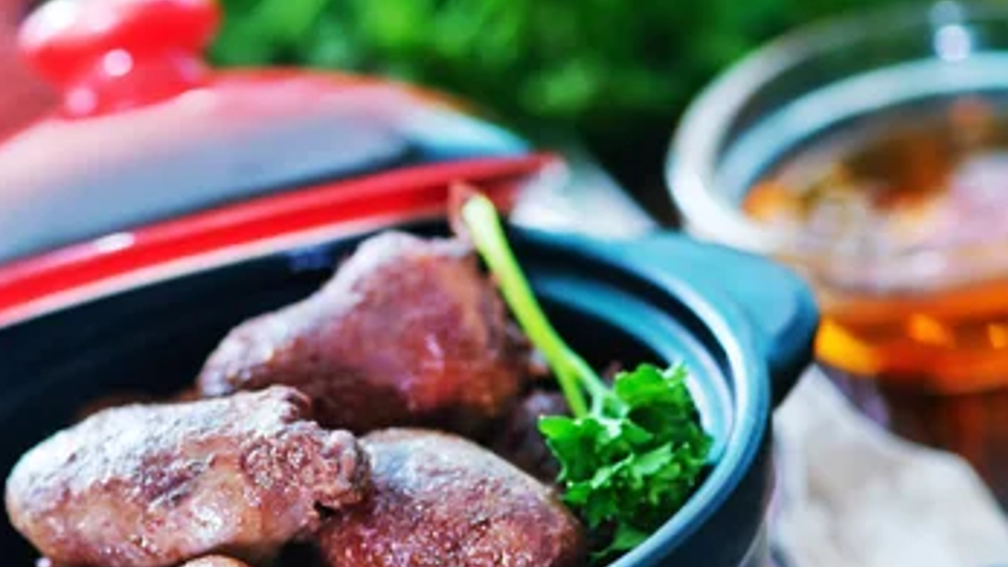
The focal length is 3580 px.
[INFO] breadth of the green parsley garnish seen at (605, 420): 0.8 in
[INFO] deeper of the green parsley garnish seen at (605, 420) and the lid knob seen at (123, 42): the lid knob
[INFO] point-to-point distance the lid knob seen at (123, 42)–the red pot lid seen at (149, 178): 1.4 in
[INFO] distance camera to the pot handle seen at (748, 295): 19.8 in
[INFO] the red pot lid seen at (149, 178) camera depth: 21.0 in
